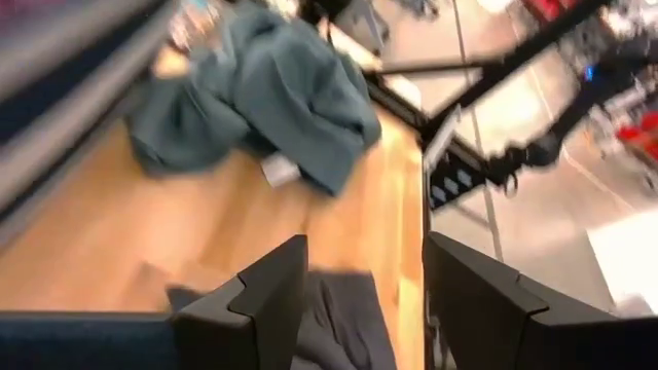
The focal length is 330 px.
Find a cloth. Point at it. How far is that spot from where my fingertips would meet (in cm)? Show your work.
Where the fingertips would meet: at (362, 245), depth ≈ 11.0 cm
Cloth: at (270, 97), depth ≈ 43.3 cm
Forward = object depth - fingertip depth = 43.3 - 11.0 = 32.3 cm
Right of the fingertips ≈ -8.8 cm
Down from the fingertips ≈ -13.7 cm
Total distance = √(forward² + right² + down²) = √(32.3² + (-8.8)² + (-13.7)²) = 36.2 cm
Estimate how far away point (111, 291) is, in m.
0.322
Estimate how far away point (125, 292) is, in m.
0.328
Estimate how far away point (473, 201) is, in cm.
224.4
